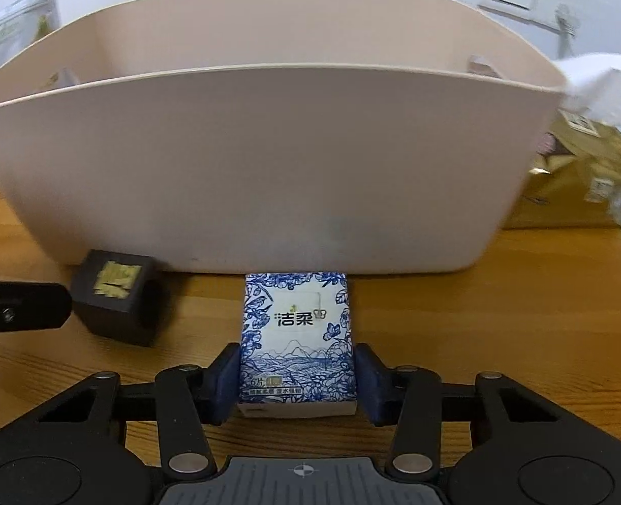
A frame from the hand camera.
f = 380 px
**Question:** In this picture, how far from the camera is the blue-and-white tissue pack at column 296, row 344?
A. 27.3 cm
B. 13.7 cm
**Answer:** B. 13.7 cm

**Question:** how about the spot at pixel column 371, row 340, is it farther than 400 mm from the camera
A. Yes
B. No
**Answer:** B. No

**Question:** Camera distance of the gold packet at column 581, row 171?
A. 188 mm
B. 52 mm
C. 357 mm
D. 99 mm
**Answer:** A. 188 mm

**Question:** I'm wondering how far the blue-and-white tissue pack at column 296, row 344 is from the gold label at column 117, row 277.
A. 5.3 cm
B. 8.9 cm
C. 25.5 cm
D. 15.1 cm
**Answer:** B. 8.9 cm

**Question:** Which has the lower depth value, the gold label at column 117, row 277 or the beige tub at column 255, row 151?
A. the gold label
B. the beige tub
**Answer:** B. the beige tub

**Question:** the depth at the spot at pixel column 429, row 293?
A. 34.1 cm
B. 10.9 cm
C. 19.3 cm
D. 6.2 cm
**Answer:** C. 19.3 cm

